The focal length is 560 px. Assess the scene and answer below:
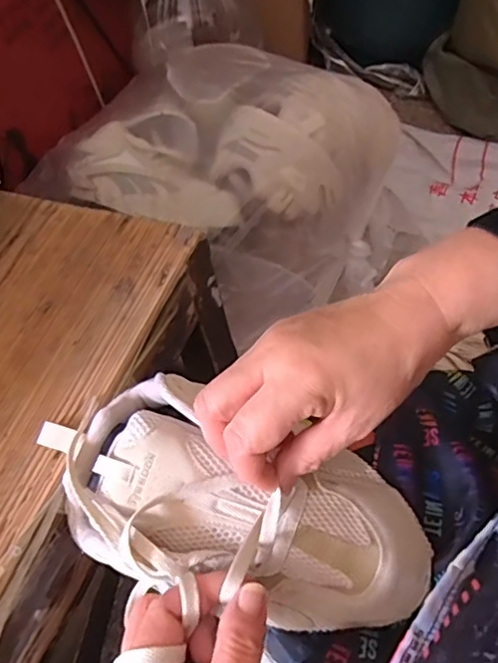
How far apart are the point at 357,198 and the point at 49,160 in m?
0.383

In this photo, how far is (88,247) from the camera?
1.522 feet

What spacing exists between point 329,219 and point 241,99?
0.562 feet

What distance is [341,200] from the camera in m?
0.666

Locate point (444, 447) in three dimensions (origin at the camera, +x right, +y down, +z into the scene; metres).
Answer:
(0.129, 0.077, 0.365)

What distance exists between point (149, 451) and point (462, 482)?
0.640 feet

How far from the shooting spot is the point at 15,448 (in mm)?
373

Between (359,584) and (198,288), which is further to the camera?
(198,288)

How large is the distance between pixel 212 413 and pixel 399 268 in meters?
0.131

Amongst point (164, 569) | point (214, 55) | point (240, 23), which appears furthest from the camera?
point (240, 23)

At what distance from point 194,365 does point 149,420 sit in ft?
0.723

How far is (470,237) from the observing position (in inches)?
11.97

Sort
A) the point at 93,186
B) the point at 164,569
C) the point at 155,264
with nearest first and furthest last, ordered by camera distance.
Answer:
the point at 164,569
the point at 155,264
the point at 93,186

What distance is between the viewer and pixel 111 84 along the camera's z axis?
938 mm

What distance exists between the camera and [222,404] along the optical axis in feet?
0.935

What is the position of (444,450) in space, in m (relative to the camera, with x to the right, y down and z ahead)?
(0.129, 0.078, 0.363)

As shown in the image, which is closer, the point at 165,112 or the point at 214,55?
the point at 165,112

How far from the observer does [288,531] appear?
1.058 ft

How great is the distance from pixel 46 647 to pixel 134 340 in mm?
400

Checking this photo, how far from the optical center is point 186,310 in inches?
18.84

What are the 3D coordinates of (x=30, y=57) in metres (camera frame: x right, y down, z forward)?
(-0.301, -0.377, 0.779)

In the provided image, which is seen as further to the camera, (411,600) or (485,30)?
(485,30)

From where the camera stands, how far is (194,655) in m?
0.273
